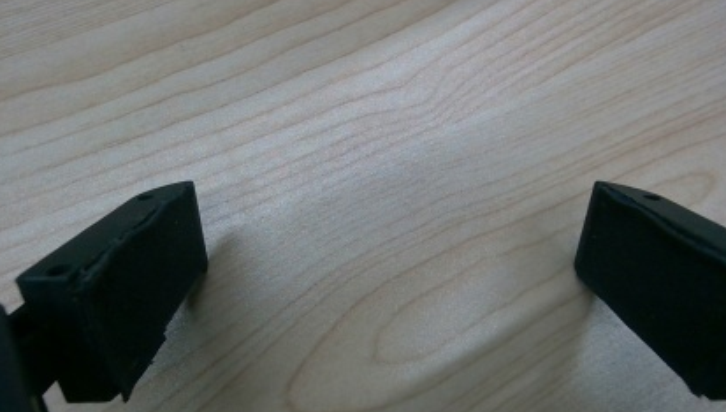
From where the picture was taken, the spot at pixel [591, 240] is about 8.1 centimetres away.
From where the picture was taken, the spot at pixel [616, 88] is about 11.8 centimetres away.
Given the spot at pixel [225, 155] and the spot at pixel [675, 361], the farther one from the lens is the spot at pixel [225, 155].
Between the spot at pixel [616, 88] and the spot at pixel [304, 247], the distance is 10.7 centimetres.
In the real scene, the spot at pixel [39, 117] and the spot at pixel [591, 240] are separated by 15.2 centimetres, point to point.
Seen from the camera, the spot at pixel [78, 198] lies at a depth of 10.3 centimetres.
